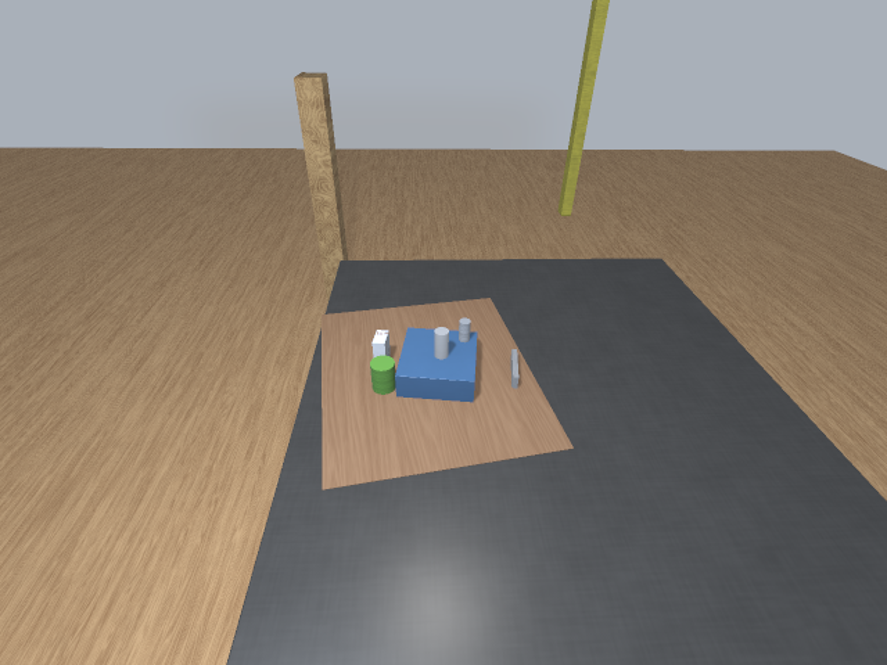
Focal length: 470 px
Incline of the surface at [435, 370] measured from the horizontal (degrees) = 0 deg
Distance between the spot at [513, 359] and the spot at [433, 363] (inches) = 6 inches
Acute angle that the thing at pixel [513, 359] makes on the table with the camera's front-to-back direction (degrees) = 4 deg
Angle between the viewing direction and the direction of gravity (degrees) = 54 deg
